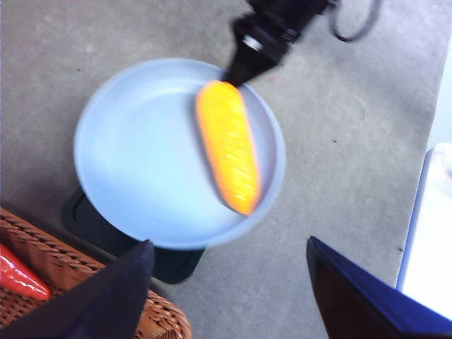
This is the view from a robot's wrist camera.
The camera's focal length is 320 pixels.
The span of the yellow-orange corn from edge to edge is 1.9 inches.
From the brown wicker basket located at 63,266 to the light-blue plate located at 143,172 it is 4.5 inches.
The estimated depth of the yellow-orange corn from the camera is 12.1 inches.
In the real world, the longest dimension of the yellow-orange corn is about 5.5 inches.
